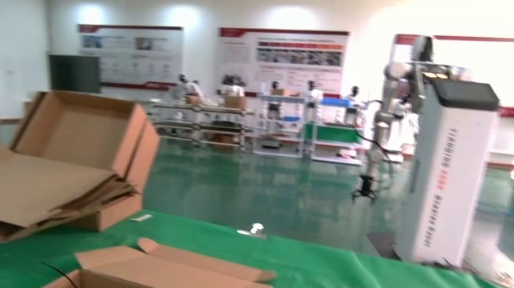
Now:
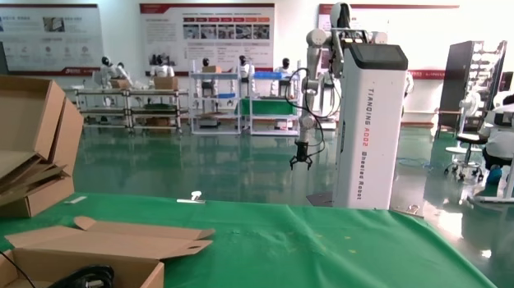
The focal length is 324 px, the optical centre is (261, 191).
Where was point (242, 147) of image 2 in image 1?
[301, 171]
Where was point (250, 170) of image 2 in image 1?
[306, 195]
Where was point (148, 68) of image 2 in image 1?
[220, 87]
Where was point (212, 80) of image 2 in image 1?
[279, 103]
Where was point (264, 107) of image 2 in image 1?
[328, 134]
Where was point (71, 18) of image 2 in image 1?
[159, 39]
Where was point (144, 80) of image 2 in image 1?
[215, 98]
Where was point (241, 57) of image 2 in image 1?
[310, 82]
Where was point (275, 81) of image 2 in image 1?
[342, 108]
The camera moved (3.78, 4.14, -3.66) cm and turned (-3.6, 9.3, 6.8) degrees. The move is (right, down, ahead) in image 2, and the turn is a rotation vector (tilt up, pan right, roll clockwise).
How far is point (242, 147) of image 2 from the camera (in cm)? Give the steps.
Match in image 1: (301, 171)
Lens distortion: small
Corrected for the turn = (301, 171) rotated by (3.6, -9.3, -6.8) degrees = (245, 149)
Disparity in x = 245 - 242 = 3 px, too small to triangulate
Depth by eye ≈ 484.7 cm
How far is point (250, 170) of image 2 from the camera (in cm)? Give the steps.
Match in image 1: (306, 195)
Lens distortion: small
Corrected for the turn = (306, 195) rotated by (3.6, -9.3, -6.8) degrees = (252, 172)
Disparity in x = 252 - 250 = 2 px, too small to triangulate
Depth by eye ≈ 376.2 cm
